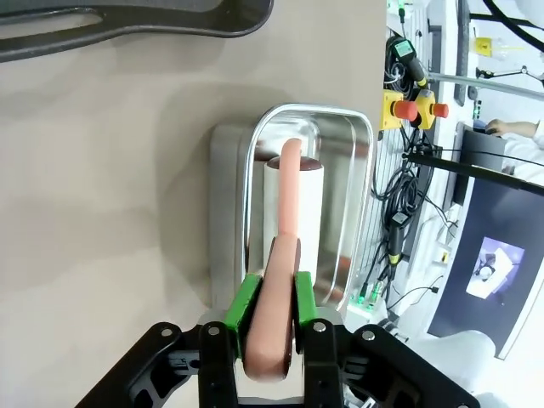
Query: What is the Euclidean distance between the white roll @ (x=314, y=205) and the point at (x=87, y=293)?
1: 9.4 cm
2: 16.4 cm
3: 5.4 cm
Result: 2
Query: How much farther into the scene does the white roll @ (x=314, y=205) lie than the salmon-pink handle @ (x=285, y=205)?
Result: 2.9 cm.
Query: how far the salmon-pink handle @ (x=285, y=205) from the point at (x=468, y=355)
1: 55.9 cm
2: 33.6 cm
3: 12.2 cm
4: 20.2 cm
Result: 1
